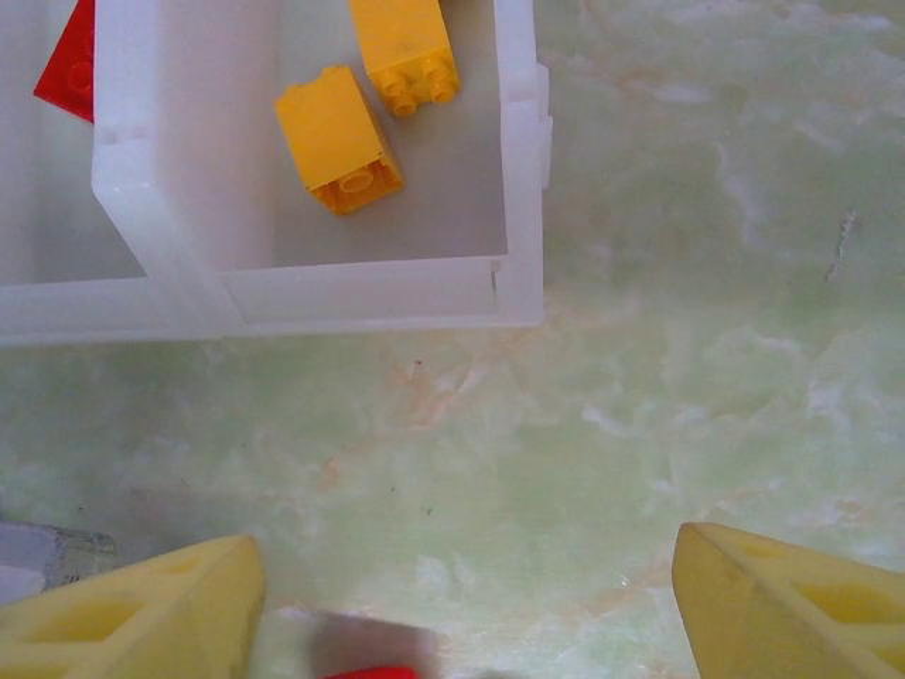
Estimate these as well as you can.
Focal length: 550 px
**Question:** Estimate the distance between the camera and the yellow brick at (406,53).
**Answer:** About 7.7 in

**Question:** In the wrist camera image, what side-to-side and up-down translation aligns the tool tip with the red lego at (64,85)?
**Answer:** Left 6.6 in, up 2.9 in

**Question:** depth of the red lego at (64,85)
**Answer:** About 9.1 in

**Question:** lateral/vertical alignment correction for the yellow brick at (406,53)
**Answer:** Left 0.8 in, up 3.3 in

